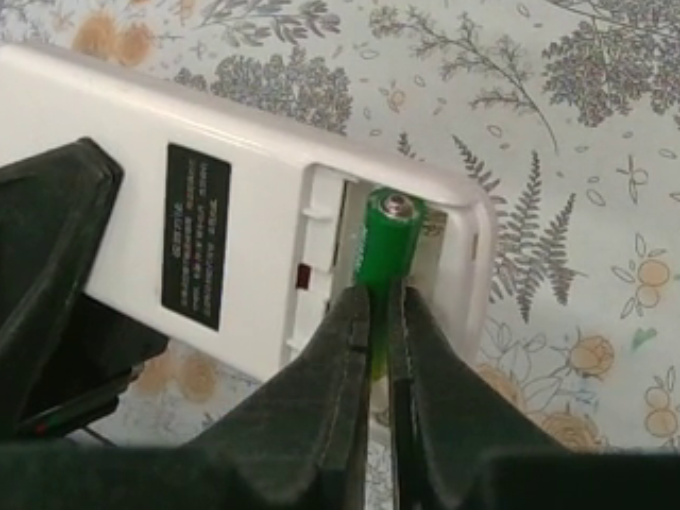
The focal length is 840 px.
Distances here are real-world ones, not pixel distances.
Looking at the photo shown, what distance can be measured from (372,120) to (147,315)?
0.264 m

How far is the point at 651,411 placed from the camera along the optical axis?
1.111ft

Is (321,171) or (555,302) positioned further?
(555,302)

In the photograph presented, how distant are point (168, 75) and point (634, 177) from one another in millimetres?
298

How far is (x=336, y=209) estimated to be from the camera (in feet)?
0.506

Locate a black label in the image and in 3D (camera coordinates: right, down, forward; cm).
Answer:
(198, 236), at (-2.8, -0.4, 17.2)

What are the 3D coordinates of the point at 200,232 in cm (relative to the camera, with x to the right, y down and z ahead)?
(-2.8, -0.5, 17.1)

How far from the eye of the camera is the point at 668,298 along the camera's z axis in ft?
1.111

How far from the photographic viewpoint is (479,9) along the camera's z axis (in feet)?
1.316

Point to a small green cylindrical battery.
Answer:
(385,236)

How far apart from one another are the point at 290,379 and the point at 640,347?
275 mm

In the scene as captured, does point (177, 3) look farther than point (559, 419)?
Yes

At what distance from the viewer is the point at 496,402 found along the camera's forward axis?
3.68 inches

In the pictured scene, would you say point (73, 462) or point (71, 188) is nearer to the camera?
point (73, 462)

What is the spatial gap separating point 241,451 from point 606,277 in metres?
0.300

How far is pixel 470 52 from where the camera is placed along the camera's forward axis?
40.2 centimetres

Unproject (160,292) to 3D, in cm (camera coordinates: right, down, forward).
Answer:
(-3.8, 0.8, 18.3)

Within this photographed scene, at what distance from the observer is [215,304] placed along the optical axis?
0.174m

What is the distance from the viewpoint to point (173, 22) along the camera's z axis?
1.720 feet
